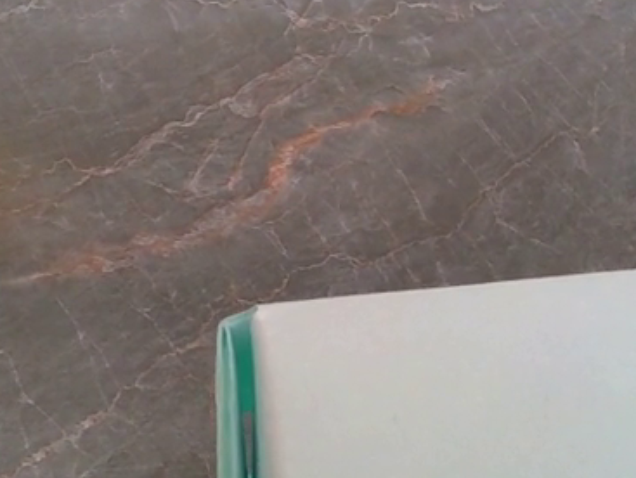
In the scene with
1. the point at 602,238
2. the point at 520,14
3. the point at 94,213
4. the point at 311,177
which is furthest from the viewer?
the point at 520,14

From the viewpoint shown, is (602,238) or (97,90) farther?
(602,238)

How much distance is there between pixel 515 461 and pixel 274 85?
199 millimetres

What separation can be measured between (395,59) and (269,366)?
213 millimetres

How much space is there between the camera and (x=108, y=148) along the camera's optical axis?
0.749 feet

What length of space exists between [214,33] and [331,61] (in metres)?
0.047

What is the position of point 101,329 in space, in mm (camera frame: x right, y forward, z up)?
(-68, 206, -28)

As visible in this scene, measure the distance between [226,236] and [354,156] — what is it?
59 mm

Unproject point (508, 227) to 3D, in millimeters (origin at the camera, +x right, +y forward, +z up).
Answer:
(72, 266, 4)

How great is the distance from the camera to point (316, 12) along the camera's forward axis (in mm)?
275

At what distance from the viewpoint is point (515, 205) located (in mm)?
270

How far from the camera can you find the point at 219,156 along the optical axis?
240 mm

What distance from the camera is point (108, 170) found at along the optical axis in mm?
225

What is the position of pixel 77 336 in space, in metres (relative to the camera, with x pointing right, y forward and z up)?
(-0.074, 0.203, -0.030)

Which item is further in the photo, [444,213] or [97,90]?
[444,213]

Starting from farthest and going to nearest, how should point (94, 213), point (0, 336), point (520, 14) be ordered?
point (520, 14), point (94, 213), point (0, 336)

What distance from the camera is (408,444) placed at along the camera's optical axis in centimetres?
8.1

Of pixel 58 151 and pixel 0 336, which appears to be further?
pixel 58 151

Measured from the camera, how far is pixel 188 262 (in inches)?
8.77

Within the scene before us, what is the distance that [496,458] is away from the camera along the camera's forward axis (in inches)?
3.16

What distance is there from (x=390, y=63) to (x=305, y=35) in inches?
1.40

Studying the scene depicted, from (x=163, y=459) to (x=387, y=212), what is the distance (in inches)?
4.61

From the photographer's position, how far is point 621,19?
0.325 metres
